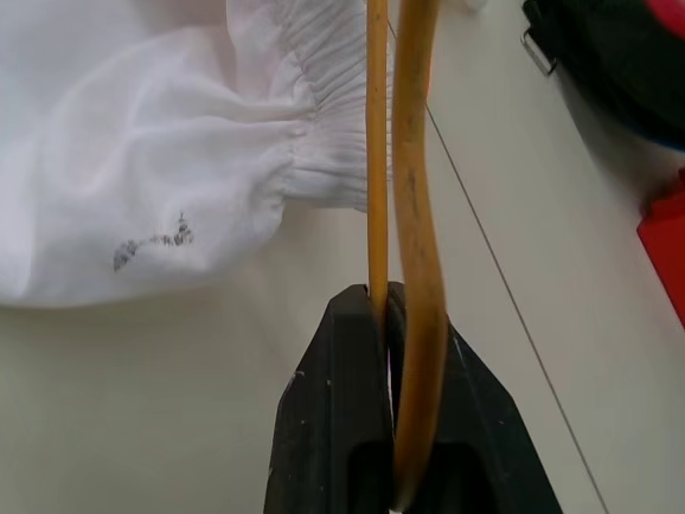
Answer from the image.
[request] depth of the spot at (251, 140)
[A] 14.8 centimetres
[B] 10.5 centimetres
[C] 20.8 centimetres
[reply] [B] 10.5 centimetres
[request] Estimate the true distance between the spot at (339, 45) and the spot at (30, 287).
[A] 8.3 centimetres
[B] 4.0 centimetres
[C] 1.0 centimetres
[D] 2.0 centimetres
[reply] [A] 8.3 centimetres
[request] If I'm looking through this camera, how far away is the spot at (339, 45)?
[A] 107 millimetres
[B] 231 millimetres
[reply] [A] 107 millimetres
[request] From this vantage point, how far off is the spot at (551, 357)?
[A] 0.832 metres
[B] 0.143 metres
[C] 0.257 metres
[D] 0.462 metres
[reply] [C] 0.257 metres
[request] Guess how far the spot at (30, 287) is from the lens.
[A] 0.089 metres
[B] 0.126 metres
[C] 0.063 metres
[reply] [A] 0.089 metres
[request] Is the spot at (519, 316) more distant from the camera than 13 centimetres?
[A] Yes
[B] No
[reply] [A] Yes
